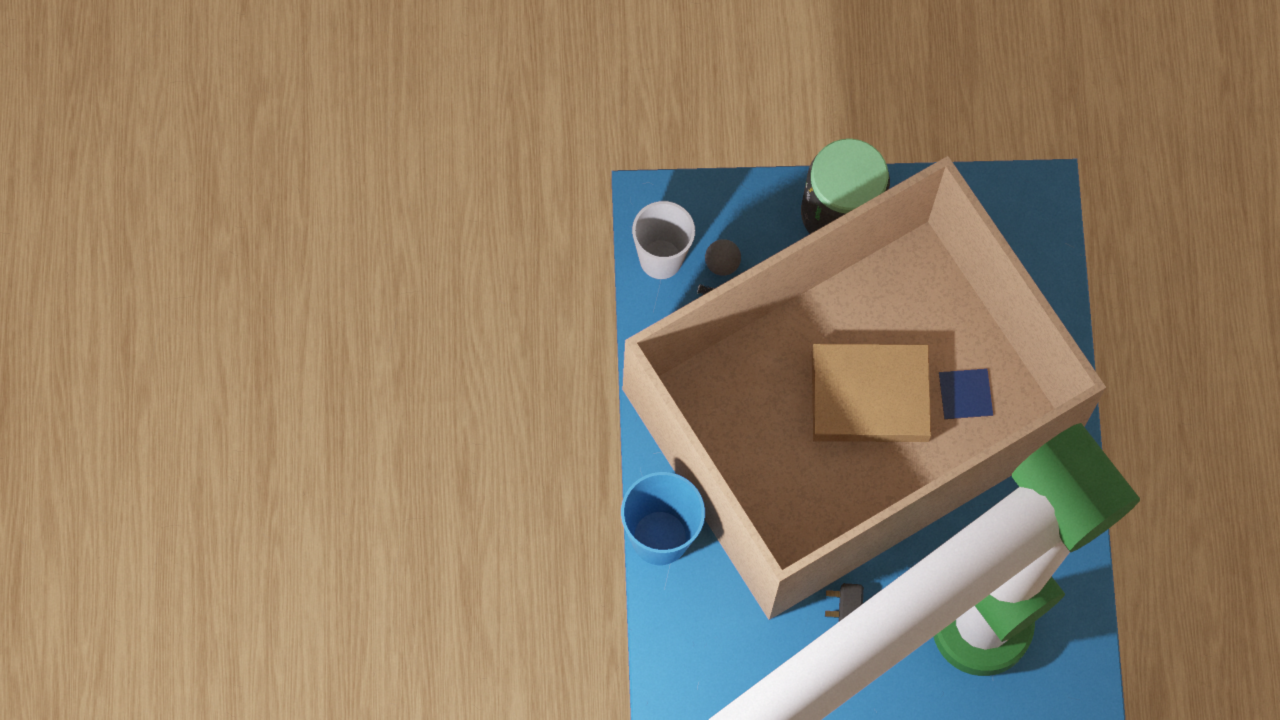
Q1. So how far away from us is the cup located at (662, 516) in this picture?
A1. 3.30 m.

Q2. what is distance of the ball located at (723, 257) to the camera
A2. Approximately 3.35 m.

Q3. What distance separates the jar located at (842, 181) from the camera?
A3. I'd estimate 3.30 m.

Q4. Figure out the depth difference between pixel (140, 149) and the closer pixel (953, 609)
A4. by 1.36 m

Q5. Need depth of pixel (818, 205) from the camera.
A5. That's 3.31 m.

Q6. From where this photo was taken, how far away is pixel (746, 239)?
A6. Around 3.40 m.

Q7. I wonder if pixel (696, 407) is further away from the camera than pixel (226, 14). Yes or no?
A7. no

